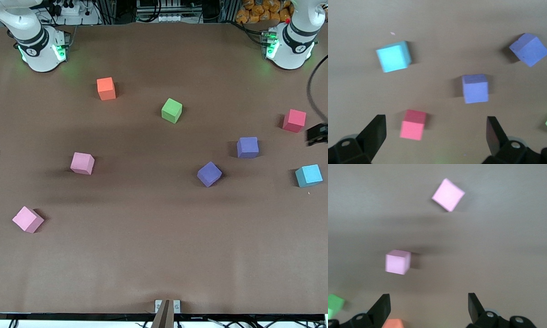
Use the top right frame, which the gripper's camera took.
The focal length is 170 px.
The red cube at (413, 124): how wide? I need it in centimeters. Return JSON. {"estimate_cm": 6.5}
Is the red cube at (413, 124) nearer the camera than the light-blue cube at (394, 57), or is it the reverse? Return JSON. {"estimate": "light-blue cube"}
